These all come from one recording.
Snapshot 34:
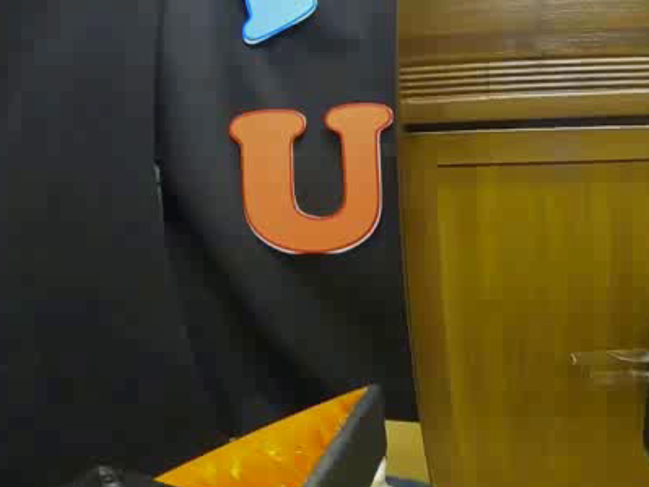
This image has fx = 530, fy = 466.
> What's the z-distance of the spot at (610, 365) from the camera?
41.2 centimeters
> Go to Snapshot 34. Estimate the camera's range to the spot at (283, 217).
96.2 centimeters
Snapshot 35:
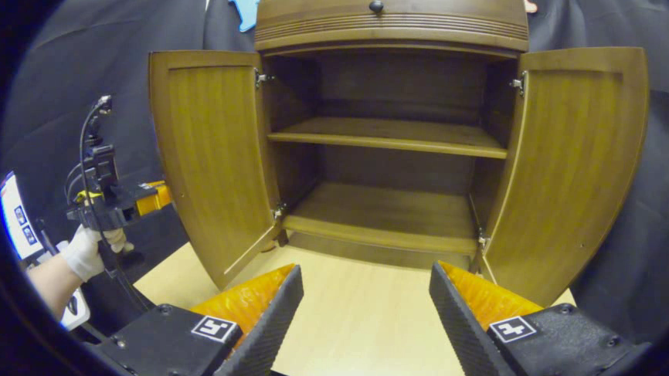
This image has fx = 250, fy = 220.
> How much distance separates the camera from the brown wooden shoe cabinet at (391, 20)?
31.3 centimeters
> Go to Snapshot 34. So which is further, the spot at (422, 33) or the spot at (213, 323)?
the spot at (213, 323)
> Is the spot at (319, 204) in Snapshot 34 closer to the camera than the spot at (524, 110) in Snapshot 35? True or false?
false
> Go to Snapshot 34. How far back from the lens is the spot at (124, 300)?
89.5 centimeters
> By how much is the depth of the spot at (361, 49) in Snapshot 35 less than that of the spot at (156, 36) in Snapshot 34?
51.6 centimeters
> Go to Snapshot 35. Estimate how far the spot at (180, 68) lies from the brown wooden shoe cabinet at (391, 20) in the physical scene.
35.6 centimeters
